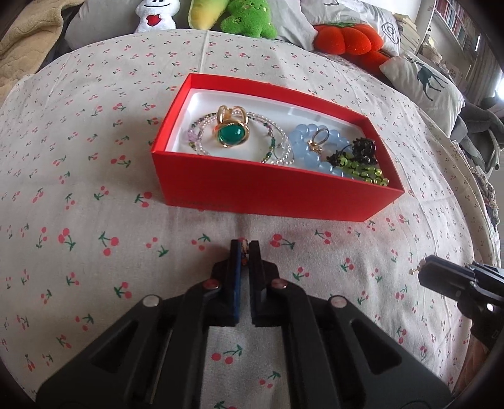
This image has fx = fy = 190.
**If each were laid down on its own shelf, which would need the shorter shelf, the red jewelry box @ (x=195, y=181) or the green stone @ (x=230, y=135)?
Options: the green stone | the red jewelry box**
the green stone

**Which should you avoid if you want the smaller object, the red jewelry box @ (x=195, y=181) or the green stone?
Options: the red jewelry box | the green stone**
the red jewelry box

